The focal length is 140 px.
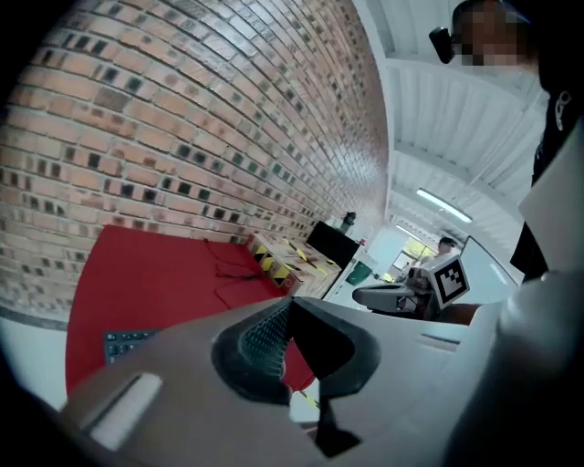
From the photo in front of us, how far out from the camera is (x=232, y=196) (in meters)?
0.556

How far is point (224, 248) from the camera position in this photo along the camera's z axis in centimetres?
58.4

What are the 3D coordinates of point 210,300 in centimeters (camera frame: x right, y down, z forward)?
(-21.5, 18.4, 31.7)

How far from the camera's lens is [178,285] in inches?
11.58

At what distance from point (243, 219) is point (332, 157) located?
721 mm

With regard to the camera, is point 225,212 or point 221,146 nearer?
point 221,146

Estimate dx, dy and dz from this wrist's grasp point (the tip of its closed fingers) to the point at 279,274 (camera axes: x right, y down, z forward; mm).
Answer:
(-56, 131, 473)

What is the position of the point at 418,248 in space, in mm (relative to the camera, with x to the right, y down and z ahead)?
(4293, 566, 3663)

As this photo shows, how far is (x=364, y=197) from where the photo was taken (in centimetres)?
179.3

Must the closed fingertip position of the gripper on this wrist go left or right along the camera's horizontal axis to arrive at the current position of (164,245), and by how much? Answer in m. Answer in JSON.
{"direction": "left", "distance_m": 0.440}

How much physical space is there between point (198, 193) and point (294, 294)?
0.540 m

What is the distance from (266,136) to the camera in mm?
506

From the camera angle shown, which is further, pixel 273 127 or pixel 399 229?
pixel 399 229

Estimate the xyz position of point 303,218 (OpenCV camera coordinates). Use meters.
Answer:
(0.093, -0.099, 1.015)

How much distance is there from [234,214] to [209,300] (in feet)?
1.303

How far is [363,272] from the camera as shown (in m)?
3.087

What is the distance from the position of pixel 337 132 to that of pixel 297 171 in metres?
0.406

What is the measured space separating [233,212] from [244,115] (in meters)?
0.404

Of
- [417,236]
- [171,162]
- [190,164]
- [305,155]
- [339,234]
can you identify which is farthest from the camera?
[417,236]

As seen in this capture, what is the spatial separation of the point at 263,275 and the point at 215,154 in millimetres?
506

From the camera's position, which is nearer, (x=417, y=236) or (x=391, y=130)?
(x=391, y=130)

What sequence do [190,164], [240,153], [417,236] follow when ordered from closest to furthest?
1. [190,164]
2. [240,153]
3. [417,236]

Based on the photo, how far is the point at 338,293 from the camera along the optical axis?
100.07 inches

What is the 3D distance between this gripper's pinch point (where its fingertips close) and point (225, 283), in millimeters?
384

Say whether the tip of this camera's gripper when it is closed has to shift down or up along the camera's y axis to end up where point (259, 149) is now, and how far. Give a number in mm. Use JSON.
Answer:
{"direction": "up", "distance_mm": 400}

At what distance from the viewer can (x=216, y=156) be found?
16.80 inches

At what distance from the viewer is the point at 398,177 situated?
269.7 cm
